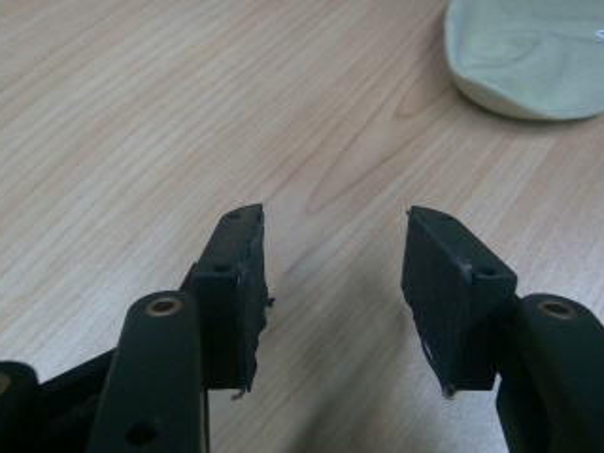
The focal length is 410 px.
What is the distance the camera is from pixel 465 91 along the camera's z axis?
144 millimetres

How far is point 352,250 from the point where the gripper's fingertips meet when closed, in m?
0.01

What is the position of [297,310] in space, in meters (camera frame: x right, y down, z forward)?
(-0.001, 0.023, 0.113)

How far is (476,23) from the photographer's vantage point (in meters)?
0.16

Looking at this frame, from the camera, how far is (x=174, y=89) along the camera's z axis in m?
0.15

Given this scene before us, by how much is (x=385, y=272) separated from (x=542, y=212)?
0.05 metres

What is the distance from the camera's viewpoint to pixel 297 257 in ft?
0.40

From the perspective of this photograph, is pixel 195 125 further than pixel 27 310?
Yes

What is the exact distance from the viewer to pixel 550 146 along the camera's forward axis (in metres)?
0.14

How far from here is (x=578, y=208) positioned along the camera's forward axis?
0.417ft

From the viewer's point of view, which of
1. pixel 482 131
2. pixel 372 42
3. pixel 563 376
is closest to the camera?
pixel 563 376

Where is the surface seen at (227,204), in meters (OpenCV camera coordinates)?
(-0.023, -0.007, 0.129)

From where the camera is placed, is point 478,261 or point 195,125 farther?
point 195,125

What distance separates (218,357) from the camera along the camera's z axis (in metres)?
0.08

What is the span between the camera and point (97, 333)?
0.362ft

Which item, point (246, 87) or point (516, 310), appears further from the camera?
point (246, 87)

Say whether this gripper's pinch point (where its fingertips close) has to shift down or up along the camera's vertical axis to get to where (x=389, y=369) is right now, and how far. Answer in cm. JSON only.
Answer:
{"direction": "down", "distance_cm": 2.9}

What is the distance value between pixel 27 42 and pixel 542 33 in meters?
0.20

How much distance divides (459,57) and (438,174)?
1.89 inches

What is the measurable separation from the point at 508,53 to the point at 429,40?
0.03 meters

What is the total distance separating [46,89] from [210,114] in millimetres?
65

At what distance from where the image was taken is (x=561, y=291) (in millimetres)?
115

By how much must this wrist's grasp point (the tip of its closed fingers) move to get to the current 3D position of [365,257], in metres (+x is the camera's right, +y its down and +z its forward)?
(0.010, 0.002, 0.007)

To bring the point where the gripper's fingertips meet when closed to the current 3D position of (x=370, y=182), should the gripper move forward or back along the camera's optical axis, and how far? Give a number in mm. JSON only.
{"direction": "forward", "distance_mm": 19}

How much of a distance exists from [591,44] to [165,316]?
0.590 ft

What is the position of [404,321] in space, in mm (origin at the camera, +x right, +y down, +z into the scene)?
(28, 26, 111)

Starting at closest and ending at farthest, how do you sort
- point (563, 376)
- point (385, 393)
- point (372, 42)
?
1. point (563, 376)
2. point (385, 393)
3. point (372, 42)
